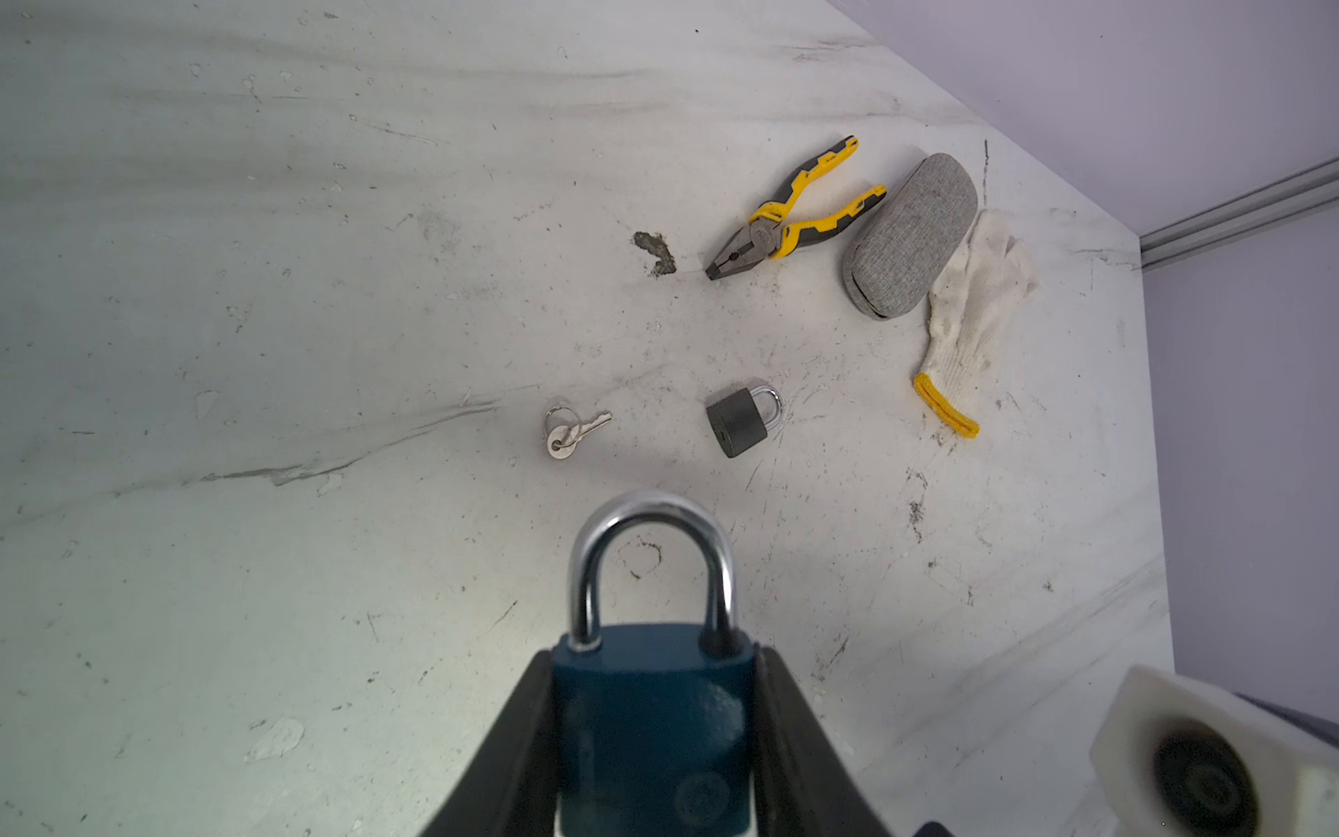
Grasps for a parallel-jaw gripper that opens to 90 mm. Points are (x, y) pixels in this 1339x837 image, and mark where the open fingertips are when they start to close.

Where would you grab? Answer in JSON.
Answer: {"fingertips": [[729, 375], [765, 457]]}

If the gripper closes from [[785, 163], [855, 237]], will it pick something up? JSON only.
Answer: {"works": false, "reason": "blocked"}

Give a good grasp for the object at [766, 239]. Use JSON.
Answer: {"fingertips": [[765, 174], [818, 264]]}

